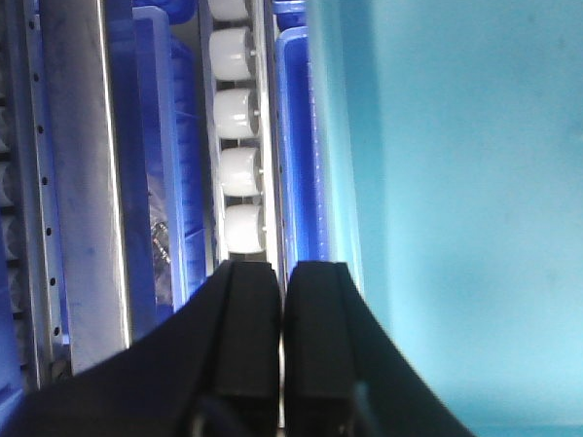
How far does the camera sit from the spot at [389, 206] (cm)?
around 23 cm
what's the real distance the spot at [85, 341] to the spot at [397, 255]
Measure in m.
around 0.18 m
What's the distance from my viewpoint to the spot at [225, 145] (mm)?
around 273 mm
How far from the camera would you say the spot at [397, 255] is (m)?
around 0.23 m
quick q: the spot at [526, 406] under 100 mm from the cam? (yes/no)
no
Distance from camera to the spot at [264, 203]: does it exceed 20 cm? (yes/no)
yes
